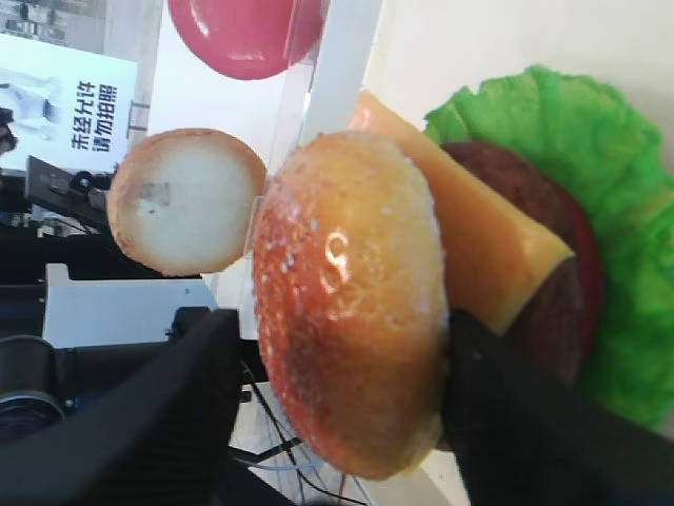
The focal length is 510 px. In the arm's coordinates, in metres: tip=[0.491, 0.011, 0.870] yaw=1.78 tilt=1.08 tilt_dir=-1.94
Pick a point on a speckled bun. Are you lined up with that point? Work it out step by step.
Speckled bun: pixel (352, 300)
Where the gripper would land if it went straight down: (338, 342)
Offset right in the picture ≈ 0.021 m
Offset up in the picture ≈ 0.010 m
Picture right, in the arm's axes = (cos(yaw), sin(yaw)) = (cos(1.78), sin(1.78)) = (-0.208, 0.978)
Picture up, in the arm's axes = (-sin(yaw), cos(yaw)) = (-0.978, -0.208)
Move = offset right * picture right + offset up * picture up = 0.021 * (-0.208, 0.978) + 0.010 * (-0.978, -0.208) = (-0.014, 0.018) m
New position = tip + move = (0.491, 0.011) + (-0.014, 0.018) = (0.477, 0.029) m
Distance to move = sqrt((-0.014)^2 + 0.018^2) = 0.023 m
Lined up (within 0.02 m)? 0.023 >= 0.02, so no
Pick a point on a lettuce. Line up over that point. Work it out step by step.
Lettuce: pixel (572, 123)
Where the gripper would land if it went straight down: (338, 342)
Offset right in the picture ≈ 0.027 m
Offset up in the picture ≈ 0.058 m
Picture right, in the arm's axes = (cos(yaw), sin(yaw)) = (cos(1.78), sin(1.78)) = (-0.208, 0.978)
Picture up, in the arm's axes = (-sin(yaw), cos(yaw)) = (-0.978, -0.208)
Move = offset right * picture right + offset up * picture up = 0.027 * (-0.208, 0.978) + 0.058 * (-0.978, -0.208) = (-0.062, 0.014) m
New position = tip + move = (0.491, 0.011) + (-0.062, 0.014) = (0.429, 0.025) m
Distance to move = sqrt((-0.062)^2 + 0.014^2) = 0.064 m
Lined up before the move (within 0.02 m)? 0.064 >= 0.02, so no
